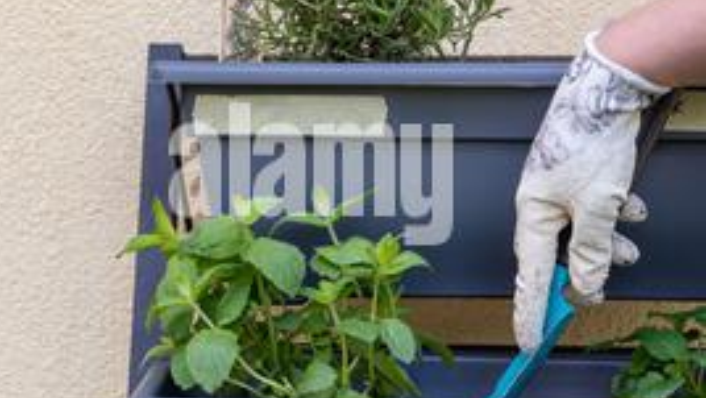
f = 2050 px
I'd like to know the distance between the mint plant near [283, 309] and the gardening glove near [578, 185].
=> Roughly 0.20 m in a straight line.
